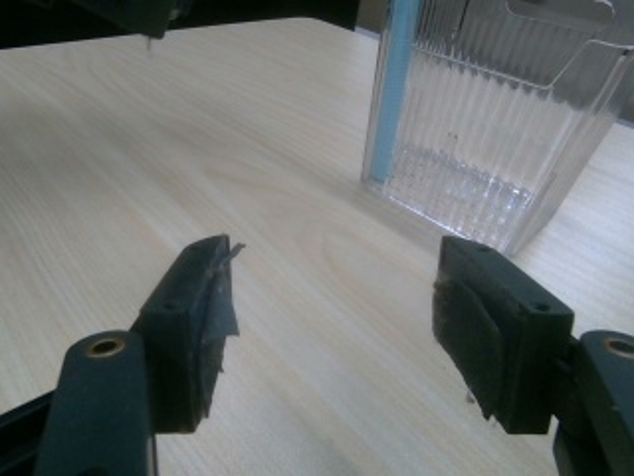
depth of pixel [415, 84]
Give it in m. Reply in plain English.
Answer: Pixel [415, 84] appears at a camera distance of 0.210 metres.
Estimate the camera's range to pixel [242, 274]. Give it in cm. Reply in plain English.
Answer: Looking through the camera, pixel [242, 274] is about 19.3 centimetres away.
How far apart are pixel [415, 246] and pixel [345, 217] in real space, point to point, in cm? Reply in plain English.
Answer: The distance of pixel [415, 246] from pixel [345, 217] is about 4.0 centimetres.
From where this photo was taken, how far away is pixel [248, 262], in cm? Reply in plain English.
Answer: The distance from the camera to pixel [248, 262] is 20.0 centimetres.
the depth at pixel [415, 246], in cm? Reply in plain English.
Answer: Relative to the camera, pixel [415, 246] sits at a depth of 22.2 centimetres.
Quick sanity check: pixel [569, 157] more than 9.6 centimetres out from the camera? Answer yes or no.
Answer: Yes.
